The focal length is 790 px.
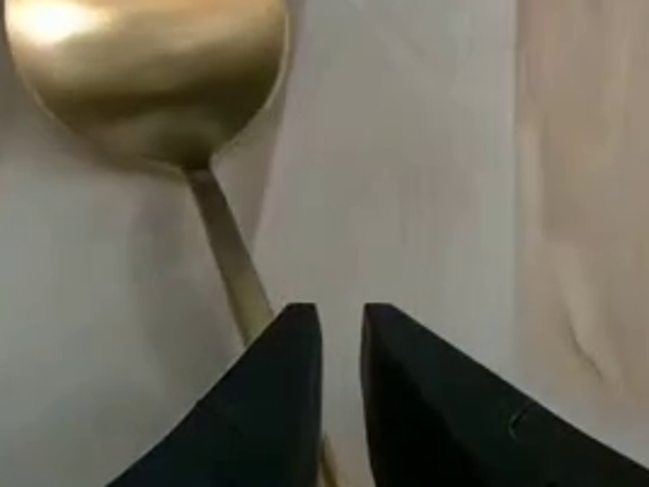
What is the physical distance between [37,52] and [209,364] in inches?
2.21

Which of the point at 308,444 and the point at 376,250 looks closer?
the point at 308,444

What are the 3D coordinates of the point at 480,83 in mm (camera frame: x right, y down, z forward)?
(30, -31, 155)

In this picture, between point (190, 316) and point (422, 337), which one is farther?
point (190, 316)

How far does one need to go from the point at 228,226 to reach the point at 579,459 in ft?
0.244

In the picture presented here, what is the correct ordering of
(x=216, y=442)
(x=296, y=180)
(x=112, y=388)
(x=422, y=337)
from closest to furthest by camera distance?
(x=216, y=442), (x=422, y=337), (x=112, y=388), (x=296, y=180)

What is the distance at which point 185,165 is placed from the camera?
13.3cm

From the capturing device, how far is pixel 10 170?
0.132 m

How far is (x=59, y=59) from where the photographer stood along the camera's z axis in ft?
0.402

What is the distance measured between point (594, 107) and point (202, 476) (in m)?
0.120

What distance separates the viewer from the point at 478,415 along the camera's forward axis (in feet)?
0.248

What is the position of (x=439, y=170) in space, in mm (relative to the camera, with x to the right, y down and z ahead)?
(20, -13, 143)

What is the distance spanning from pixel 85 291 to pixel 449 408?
6.8 centimetres

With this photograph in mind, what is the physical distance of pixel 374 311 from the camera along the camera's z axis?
0.105 m

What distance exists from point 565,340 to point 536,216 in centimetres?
2.3

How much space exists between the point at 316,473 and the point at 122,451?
45 mm

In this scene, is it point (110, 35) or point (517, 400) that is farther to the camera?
point (110, 35)

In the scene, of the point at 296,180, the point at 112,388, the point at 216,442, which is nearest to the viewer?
the point at 216,442

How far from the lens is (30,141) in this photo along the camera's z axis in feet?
0.444

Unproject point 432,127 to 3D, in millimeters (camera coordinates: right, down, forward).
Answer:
(20, -22, 148)

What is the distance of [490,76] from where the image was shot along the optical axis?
0.512 ft

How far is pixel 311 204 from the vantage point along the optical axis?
13.6 cm

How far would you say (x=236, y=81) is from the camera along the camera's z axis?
132mm
